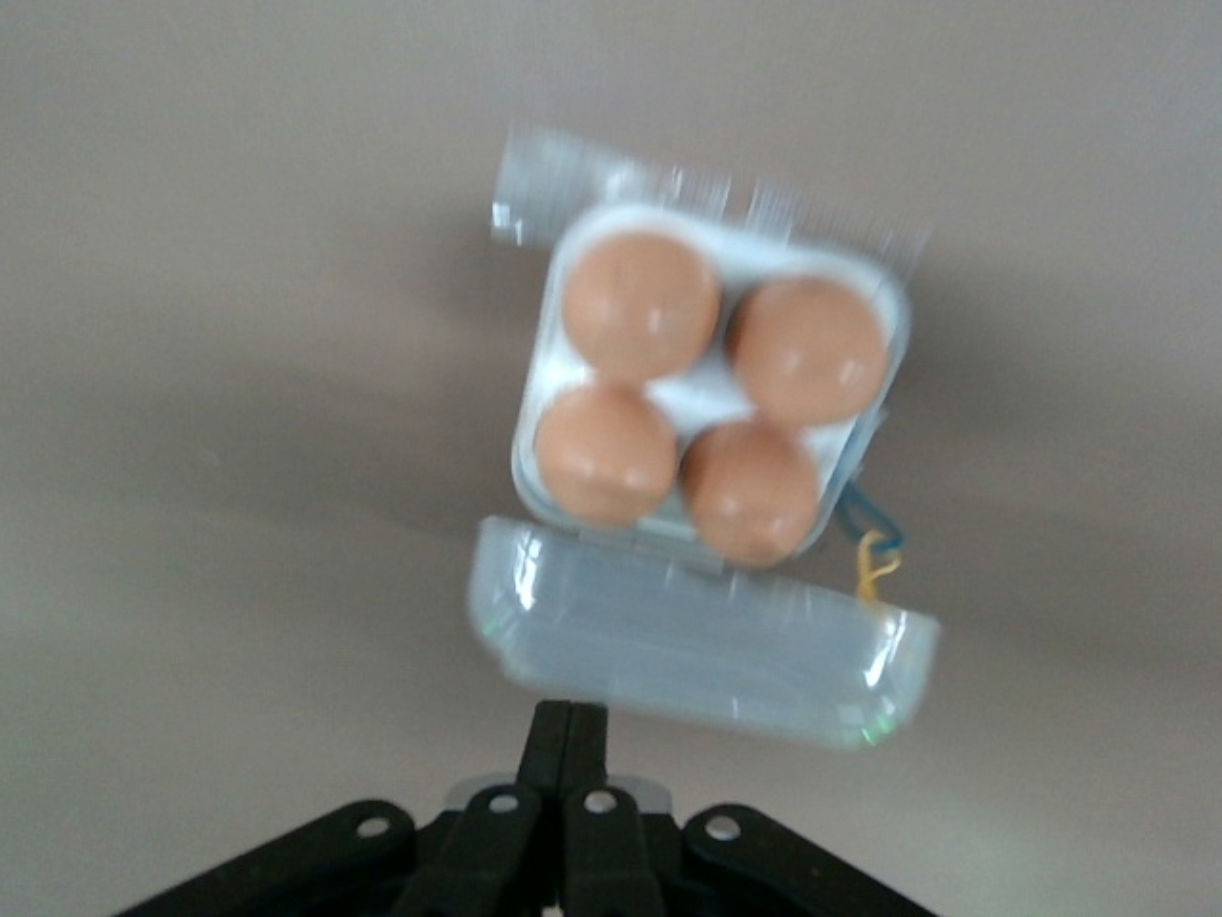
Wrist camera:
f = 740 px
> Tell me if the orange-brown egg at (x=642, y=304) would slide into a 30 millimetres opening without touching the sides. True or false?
false
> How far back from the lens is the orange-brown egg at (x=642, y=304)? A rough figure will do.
206 millimetres
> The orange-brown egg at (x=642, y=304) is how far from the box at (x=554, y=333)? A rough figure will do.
34 millimetres
